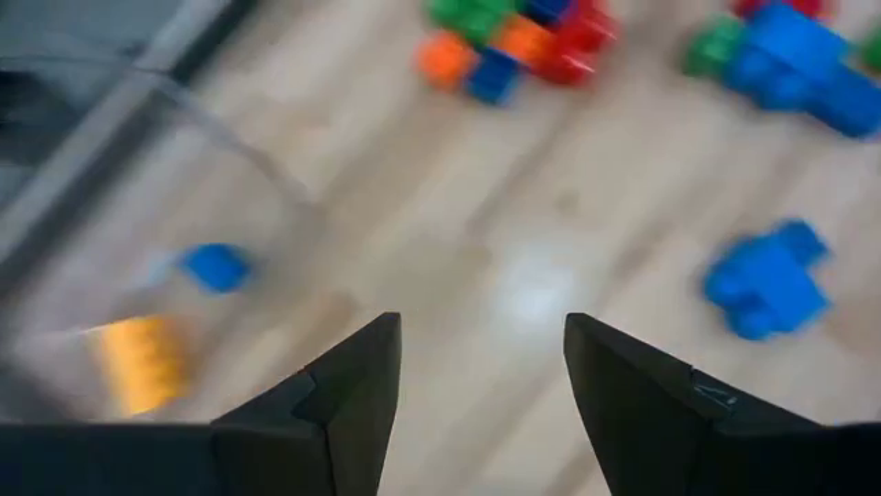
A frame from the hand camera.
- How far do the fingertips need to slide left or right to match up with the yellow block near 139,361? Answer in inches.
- 8.7 inches left, approximately.
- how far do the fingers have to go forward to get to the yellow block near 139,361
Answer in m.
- The yellow block near 139,361: 0.163 metres.
